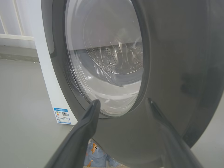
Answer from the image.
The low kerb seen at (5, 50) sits 51.5 inches from the camera.
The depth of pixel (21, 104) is 30.7 inches.
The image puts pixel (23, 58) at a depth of 50.5 inches.
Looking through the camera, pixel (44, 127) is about 25.4 inches away.
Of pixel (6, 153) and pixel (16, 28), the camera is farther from pixel (16, 28).
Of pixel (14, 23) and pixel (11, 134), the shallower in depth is pixel (11, 134).
